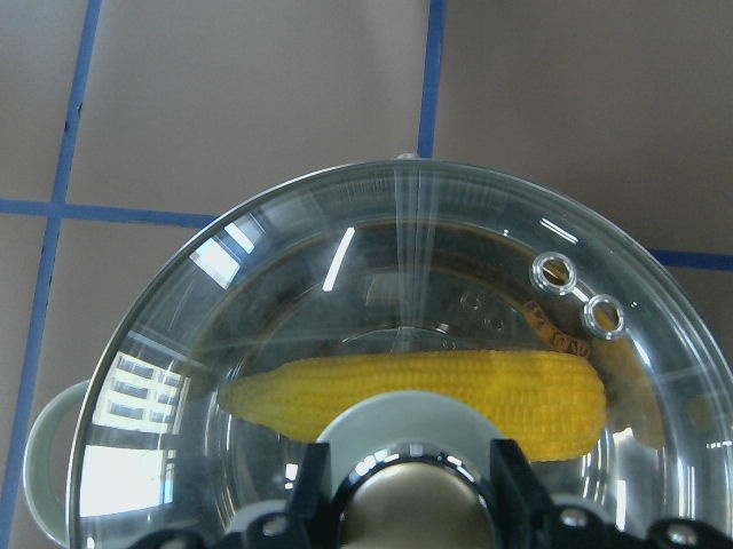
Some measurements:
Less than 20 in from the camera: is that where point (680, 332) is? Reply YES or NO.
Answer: YES
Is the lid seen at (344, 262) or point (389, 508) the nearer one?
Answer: point (389, 508)
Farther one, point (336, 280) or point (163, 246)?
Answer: point (163, 246)
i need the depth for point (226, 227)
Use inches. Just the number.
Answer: 8.6
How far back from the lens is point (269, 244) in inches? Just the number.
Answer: 9.0
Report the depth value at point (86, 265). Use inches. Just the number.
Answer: 13.8
